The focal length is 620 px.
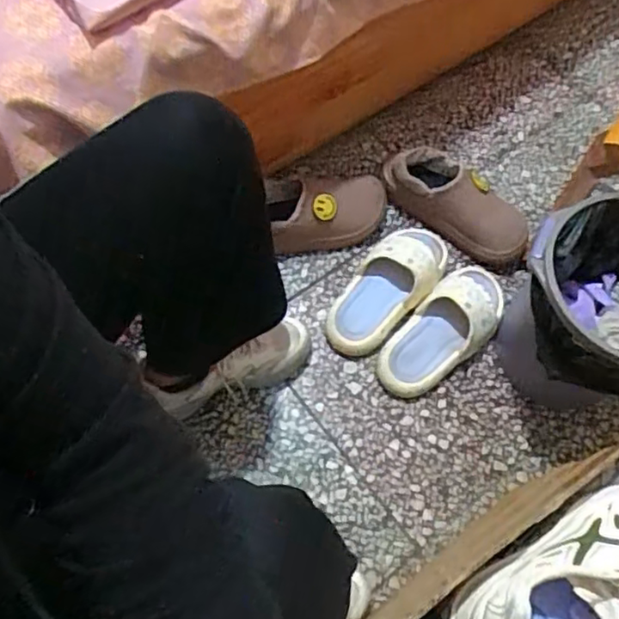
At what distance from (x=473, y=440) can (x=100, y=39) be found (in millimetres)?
706

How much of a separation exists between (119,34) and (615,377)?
0.68 metres

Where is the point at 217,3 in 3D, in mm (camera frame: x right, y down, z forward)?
(-107, -357, 720)

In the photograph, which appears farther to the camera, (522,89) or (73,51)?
(522,89)

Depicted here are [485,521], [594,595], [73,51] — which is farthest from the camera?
[485,521]

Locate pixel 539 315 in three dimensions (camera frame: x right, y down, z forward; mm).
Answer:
(278, 7, 748)

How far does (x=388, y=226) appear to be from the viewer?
106.7cm

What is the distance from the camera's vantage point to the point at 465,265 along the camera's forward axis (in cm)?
101.8

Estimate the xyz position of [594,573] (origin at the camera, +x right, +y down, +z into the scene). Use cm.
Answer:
(21.7, 20.1, 47.2)

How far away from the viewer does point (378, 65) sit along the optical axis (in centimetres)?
107.4

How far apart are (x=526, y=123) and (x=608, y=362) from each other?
632 millimetres

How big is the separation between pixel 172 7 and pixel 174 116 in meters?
0.16

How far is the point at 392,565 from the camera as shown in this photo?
32.16 inches

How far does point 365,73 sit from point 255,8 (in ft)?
1.21

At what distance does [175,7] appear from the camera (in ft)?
2.29

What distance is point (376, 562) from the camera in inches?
32.16

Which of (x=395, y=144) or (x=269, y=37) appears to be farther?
(x=395, y=144)

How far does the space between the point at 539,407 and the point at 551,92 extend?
0.67m

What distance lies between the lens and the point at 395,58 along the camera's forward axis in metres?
1.33

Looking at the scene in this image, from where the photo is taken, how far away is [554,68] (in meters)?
1.25

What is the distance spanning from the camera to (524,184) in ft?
3.64

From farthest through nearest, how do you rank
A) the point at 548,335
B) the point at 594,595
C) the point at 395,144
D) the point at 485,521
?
the point at 395,144 → the point at 485,521 → the point at 548,335 → the point at 594,595

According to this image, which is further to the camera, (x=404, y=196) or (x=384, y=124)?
(x=384, y=124)
